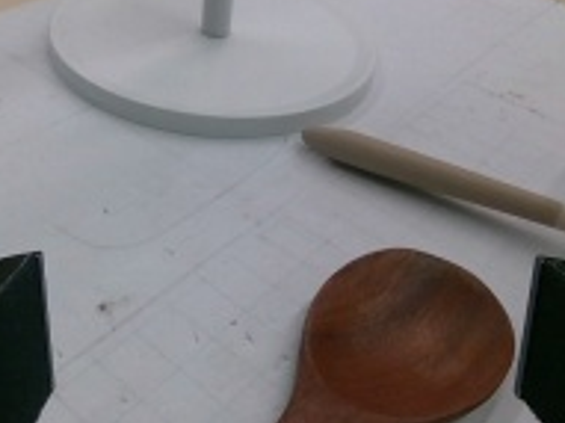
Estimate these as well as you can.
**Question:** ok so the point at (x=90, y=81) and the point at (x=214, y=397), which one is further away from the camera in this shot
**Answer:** the point at (x=90, y=81)

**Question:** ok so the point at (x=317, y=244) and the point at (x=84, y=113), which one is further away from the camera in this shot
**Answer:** the point at (x=84, y=113)

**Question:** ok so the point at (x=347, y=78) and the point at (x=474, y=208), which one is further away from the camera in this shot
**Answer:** the point at (x=347, y=78)

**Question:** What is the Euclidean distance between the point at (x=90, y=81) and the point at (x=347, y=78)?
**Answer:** 151 mm

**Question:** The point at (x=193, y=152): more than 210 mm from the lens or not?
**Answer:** yes

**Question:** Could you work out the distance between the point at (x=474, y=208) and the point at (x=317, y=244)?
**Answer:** 91 mm

